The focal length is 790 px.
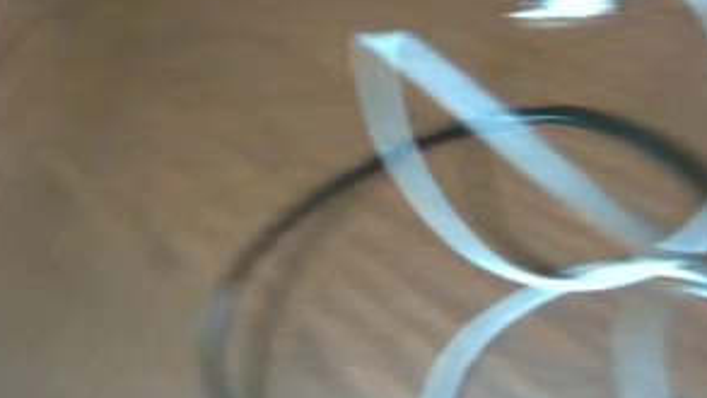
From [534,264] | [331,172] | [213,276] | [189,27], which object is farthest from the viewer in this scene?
[189,27]

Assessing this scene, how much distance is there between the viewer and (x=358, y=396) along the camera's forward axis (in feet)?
0.89

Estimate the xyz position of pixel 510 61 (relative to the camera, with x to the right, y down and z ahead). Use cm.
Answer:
(5.4, -4.6, 26.6)

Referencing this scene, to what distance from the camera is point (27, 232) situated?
1.250ft

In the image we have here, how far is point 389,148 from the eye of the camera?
0.933 feet

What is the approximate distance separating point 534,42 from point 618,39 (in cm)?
2.8

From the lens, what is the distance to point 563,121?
251 mm

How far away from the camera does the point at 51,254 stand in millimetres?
369

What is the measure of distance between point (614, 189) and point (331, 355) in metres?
0.12

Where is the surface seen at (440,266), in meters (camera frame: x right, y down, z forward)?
(0.030, 0.023, 0.264)

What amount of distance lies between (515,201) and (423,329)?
0.174 feet

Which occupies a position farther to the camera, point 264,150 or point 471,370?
point 264,150

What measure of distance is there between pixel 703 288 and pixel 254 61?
0.20m

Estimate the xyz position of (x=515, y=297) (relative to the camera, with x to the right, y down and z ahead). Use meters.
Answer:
(0.053, 0.032, 0.248)

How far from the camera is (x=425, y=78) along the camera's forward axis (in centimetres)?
28.2

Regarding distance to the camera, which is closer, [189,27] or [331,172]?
[331,172]

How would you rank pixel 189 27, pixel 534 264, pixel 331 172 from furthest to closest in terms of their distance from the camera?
pixel 189 27 → pixel 331 172 → pixel 534 264

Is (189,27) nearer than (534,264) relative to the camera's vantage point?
No

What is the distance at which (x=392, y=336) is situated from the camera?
0.881 feet

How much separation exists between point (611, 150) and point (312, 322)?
0.12 meters

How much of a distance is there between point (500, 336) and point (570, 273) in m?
0.03

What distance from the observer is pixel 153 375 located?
12.73 inches

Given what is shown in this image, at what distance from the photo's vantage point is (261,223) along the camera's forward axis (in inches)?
12.16
